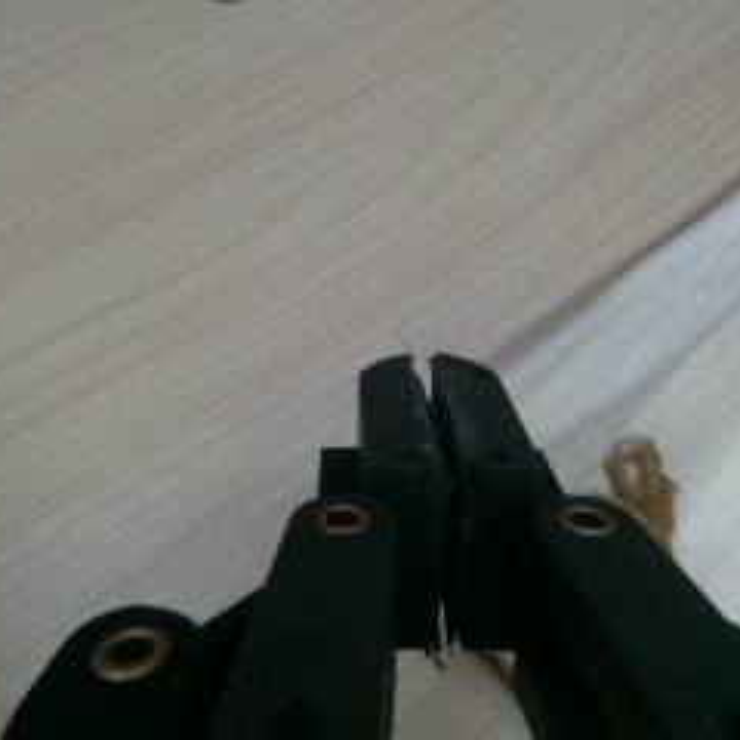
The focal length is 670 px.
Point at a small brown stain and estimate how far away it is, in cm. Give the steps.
Location: (642, 485)
Opposite edges: (619, 443), (671, 538)
Span in pixels = sqrt((671 - 619)^2 + (538 - 443)^2) = 108 px
Real span: about 2.7 cm
Depth = focal length * real span / span in pixels = 670 * 2.7 / 108 = 16.8 cm
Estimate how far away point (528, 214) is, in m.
0.228
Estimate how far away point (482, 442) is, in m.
0.081
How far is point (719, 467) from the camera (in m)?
0.177
